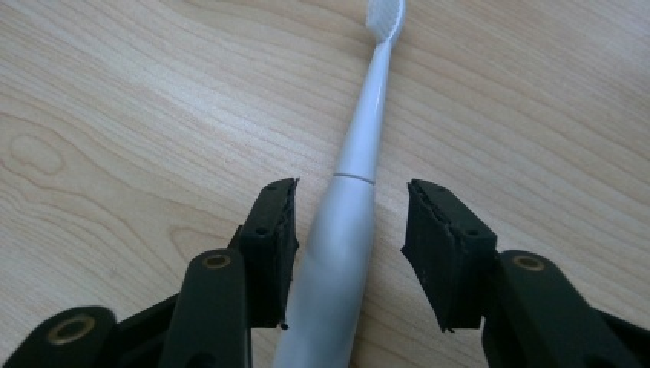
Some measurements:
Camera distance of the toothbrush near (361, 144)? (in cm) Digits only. 12.5
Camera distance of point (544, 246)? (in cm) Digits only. 13.2
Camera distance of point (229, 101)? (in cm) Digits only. 14.1
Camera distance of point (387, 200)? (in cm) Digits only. 13.5
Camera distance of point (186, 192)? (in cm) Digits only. 13.4
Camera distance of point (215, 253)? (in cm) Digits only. 7.1
